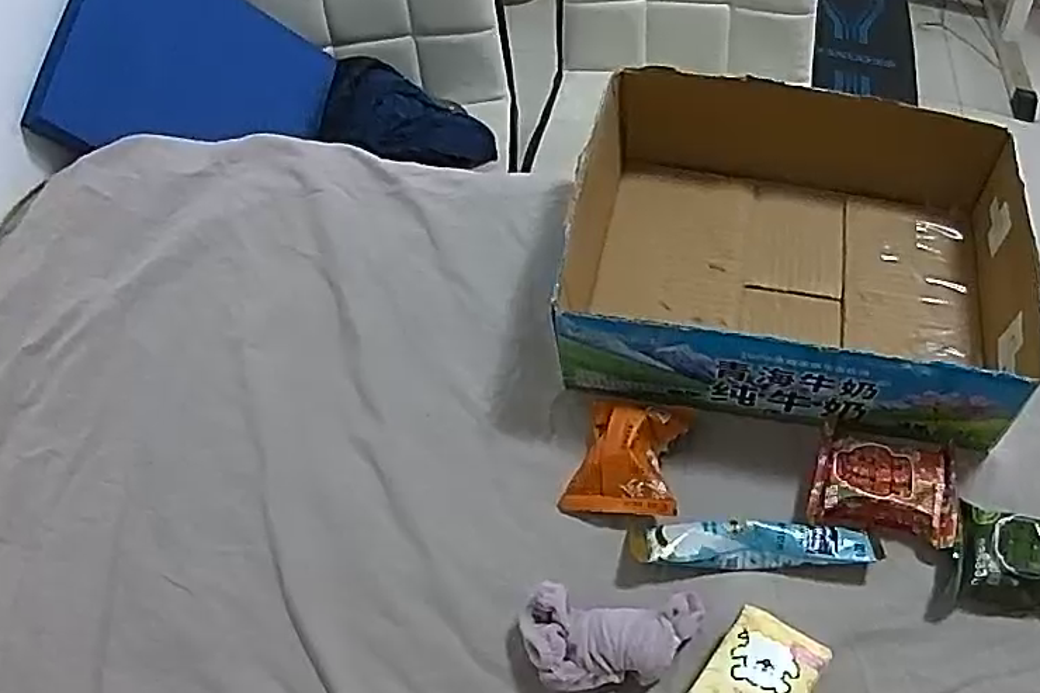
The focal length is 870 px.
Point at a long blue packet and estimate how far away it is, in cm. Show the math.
Position in the image: (751, 546)
Edge pixels: (644, 546), (876, 546)
Size in the image = 876 - 644 = 232 px
Physical size ~ 16.0 cm
Distance = focal length * physical size / size in the image = 870 * 16.0 / 232 = 60.0 cm
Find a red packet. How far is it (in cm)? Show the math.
Position in the image: (884, 488)
Edge pixels: (876, 532), (896, 446)
Size in the image = sqrt((896 - 876)**2 + (532 - 446)**2) = 88 px
Physical size ~ 6.3 cm
Distance = focal length * physical size / size in the image = 870 * 6.3 / 88 = 62.3 cm
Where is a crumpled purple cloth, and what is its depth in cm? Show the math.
Position in the image: (603, 641)
Edge pixels: (519, 635), (683, 648)
Size in the image = sqrt((683 - 519)**2 + (648 - 635)**2) = 165 px
Physical size ~ 10.4 cm
Distance = focal length * physical size / size in the image = 870 * 10.4 / 165 = 54.8 cm
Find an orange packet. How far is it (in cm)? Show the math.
Position in the image: (626, 461)
Edge pixels: (616, 518), (635, 405)
Size in the image = sqrt((635 - 616)**2 + (518 - 405)**2) = 115 px
Physical size ~ 7.8 cm
Distance = focal length * physical size / size in the image = 870 * 7.8 / 115 = 59.0 cm
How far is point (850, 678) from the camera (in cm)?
54.0
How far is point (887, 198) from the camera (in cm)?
71.9
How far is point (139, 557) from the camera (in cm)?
58.1
